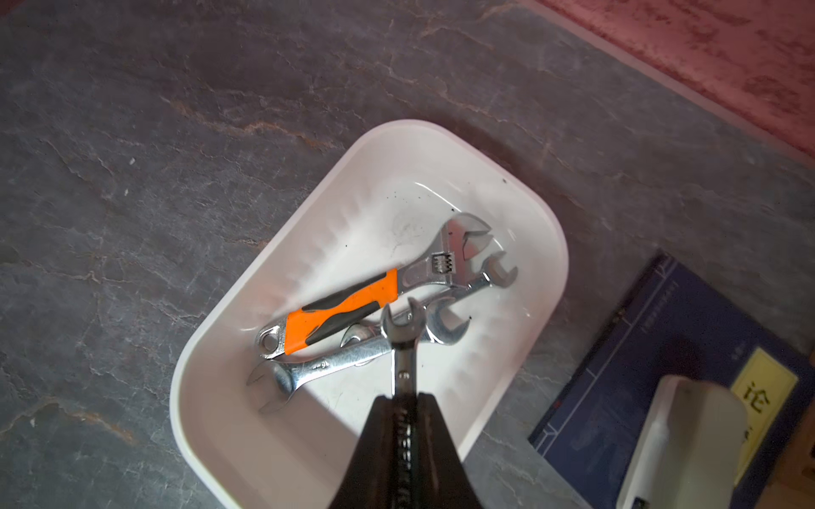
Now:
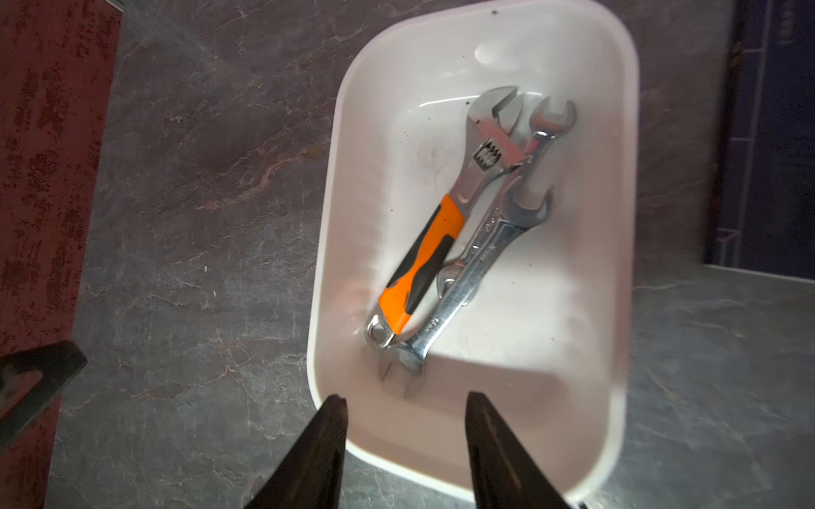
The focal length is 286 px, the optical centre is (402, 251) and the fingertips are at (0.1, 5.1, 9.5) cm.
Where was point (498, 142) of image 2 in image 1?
[455, 259]
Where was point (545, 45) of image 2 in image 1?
[522, 221]
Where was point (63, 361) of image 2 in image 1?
out of view
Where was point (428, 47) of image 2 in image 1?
[449, 157]
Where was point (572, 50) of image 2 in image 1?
[535, 243]
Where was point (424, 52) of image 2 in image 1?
[444, 158]
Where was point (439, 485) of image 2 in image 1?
out of view
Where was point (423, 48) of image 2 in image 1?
[445, 156]
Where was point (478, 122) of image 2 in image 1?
[450, 234]
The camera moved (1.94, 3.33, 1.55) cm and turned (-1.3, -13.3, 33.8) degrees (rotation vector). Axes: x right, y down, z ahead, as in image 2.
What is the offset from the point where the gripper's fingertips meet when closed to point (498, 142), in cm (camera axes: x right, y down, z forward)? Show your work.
Same point in image 1: (455, 259)
Lens distortion: small, but non-square pixels can throw off triangulation
Depth by eye ≈ 20.3 cm
Right of the camera ≈ 6.9 cm
Down from the camera ≈ -7.3 cm
From the fingertips = (right, down, depth) - fingertips = (6.9, -7.3, 20.3) - (0.1, 5.1, 9.5) = (6.8, -12.4, 10.8) cm
Between the fingers? no
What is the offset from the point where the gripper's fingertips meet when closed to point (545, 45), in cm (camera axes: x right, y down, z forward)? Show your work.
Same point in image 1: (522, 221)
Lens distortion: small, but non-square pixels can throw off triangulation
Depth by eye ≈ 17.1 cm
Right of the camera ≈ 8.6 cm
Down from the camera ≈ -11.5 cm
From the fingertips = (right, down, depth) - fingertips = (8.6, -11.5, 17.1) - (0.1, 5.1, 9.5) = (8.5, -16.6, 7.6) cm
Between the fingers? no
